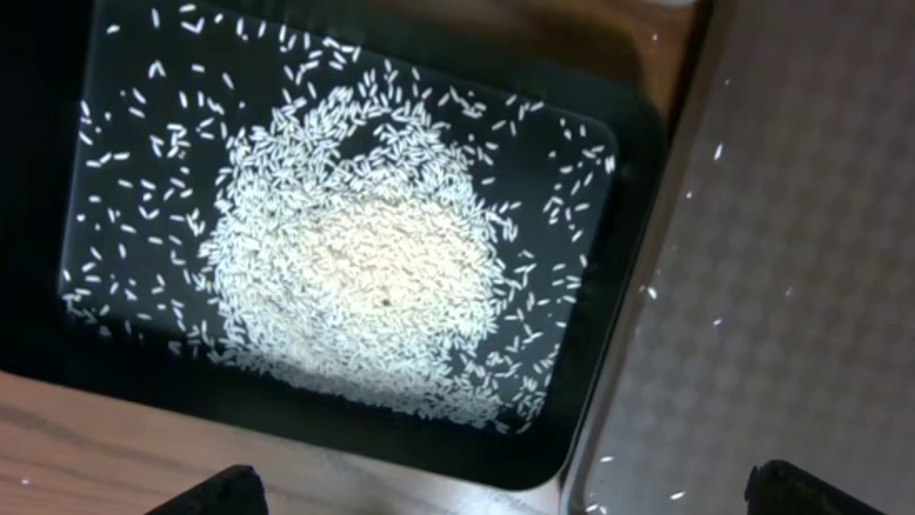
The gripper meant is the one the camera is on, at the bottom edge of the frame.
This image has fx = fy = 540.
The straight-line distance between the gripper tips and the shallow black tray near (24,340) is 27.2cm.
